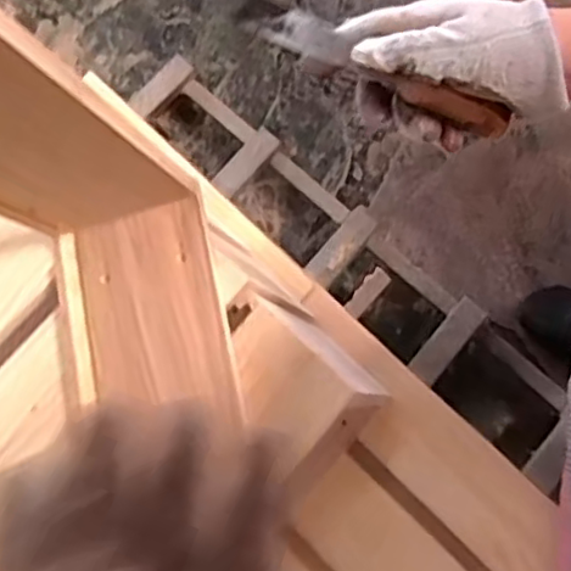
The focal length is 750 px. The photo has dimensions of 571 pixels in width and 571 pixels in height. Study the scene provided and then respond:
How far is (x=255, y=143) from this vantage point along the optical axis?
4.426 ft

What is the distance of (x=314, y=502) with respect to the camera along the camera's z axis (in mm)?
890

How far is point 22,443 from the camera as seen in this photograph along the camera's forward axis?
1.906 ft

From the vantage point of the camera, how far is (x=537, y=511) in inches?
33.81

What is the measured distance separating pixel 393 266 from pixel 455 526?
512 mm

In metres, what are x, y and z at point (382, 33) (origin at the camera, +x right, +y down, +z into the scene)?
(0.054, -0.141, 0.397)

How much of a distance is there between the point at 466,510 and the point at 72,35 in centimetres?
123.2

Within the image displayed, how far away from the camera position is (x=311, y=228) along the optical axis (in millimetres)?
1448

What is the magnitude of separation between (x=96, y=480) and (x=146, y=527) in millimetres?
22

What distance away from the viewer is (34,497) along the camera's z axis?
0.723 ft

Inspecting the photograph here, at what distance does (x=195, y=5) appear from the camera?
1522mm

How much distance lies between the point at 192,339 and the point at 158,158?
0.138 meters

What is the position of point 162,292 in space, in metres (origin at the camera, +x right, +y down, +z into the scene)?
(-0.088, 0.001, 0.572)

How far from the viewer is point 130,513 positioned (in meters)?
0.234

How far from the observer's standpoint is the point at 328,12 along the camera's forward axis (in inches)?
57.91

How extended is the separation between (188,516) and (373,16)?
0.920 feet

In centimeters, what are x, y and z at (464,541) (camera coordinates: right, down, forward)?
(19.9, 27.1, 86.2)

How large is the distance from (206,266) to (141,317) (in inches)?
2.27
